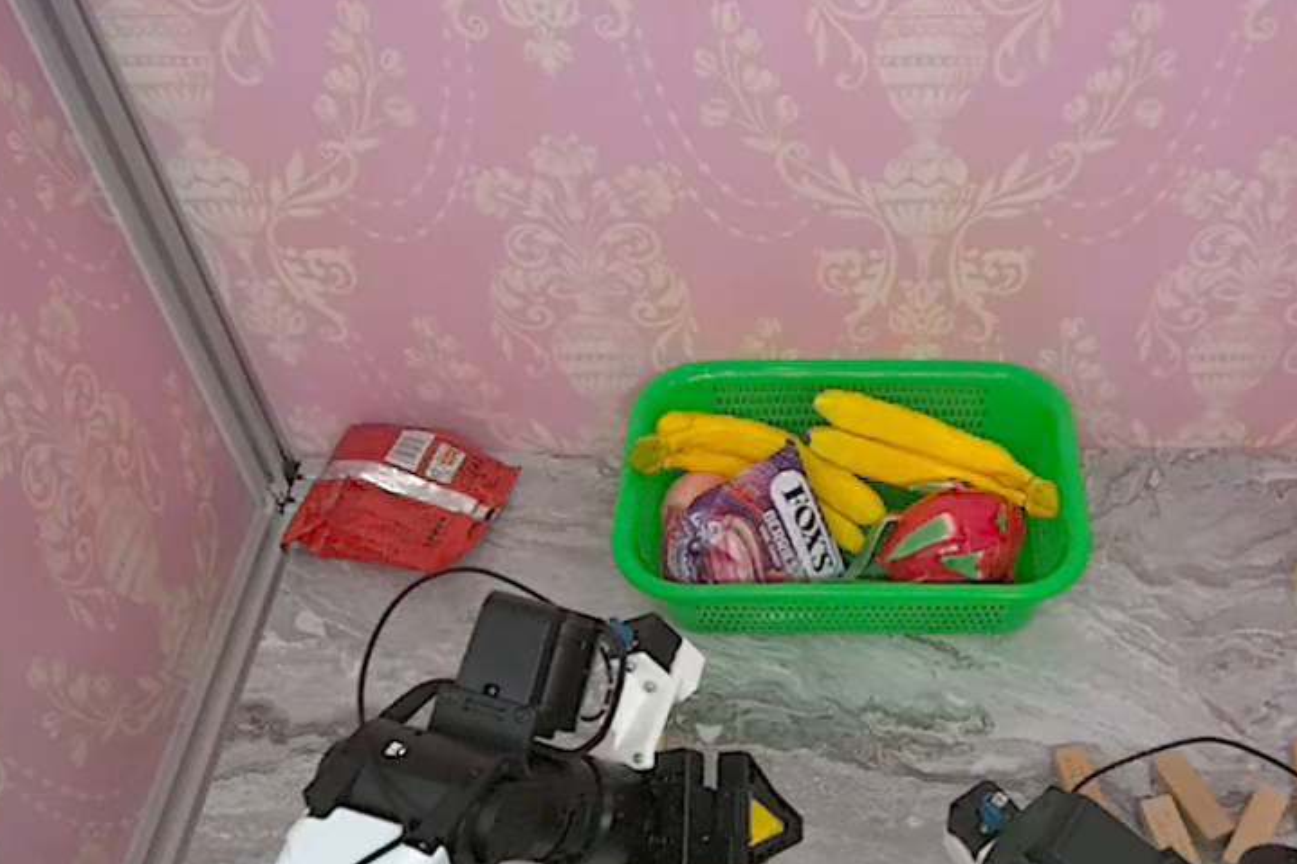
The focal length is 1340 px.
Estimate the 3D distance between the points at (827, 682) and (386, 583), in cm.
39.1
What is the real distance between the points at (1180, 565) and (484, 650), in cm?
70.7
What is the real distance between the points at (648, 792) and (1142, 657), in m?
0.528
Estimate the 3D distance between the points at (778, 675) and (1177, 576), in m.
0.355
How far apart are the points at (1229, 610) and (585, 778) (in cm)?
64.8
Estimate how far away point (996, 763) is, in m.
1.032
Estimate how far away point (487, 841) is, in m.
0.566
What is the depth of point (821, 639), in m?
1.105
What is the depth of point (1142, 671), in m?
1.089
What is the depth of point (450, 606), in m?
1.133
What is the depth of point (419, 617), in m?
1.124
